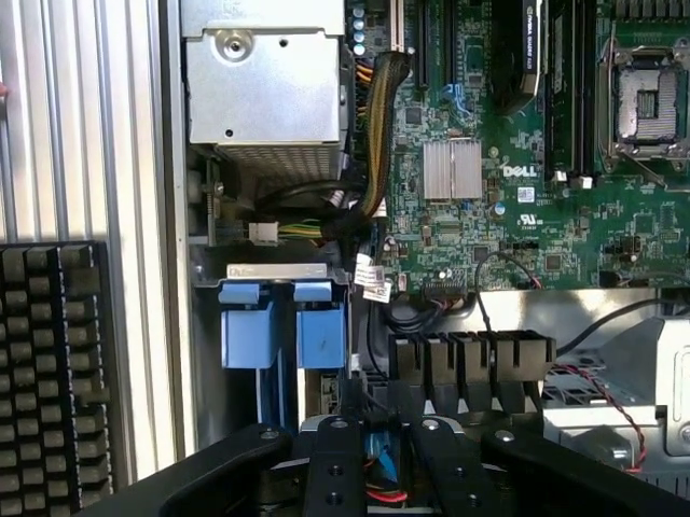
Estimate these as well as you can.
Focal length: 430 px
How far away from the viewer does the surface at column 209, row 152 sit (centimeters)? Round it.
approx. 19 cm
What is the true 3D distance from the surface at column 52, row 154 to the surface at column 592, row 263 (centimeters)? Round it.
approx. 44 cm
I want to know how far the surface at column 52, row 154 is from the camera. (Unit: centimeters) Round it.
approx. 34 cm
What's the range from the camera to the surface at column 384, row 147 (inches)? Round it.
approx. 10 in
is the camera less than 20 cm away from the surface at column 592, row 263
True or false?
false
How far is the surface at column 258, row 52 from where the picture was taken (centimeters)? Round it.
approx. 17 cm
